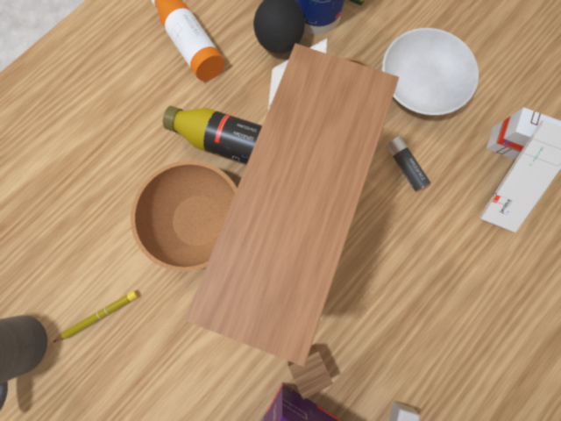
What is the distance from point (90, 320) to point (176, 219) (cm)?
15.1 cm
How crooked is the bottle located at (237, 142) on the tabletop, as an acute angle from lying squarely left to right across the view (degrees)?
19 deg
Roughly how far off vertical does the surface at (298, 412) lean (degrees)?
0 deg
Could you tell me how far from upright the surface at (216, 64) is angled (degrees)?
0 deg
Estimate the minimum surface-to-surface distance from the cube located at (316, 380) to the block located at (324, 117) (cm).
3.7 cm
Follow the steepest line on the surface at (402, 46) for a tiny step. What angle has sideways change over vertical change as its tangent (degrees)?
41 deg
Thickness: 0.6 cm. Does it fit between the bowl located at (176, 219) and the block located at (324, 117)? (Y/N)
Y
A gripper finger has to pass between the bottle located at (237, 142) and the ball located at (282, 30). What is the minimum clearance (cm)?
10.3 cm
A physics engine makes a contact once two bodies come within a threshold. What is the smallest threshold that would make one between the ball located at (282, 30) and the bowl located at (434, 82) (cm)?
10.8 cm
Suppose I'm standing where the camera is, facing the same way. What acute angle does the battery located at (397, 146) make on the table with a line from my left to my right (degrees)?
61 deg
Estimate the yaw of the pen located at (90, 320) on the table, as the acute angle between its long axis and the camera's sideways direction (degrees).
31 deg
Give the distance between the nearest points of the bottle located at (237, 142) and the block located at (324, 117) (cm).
0.5 cm
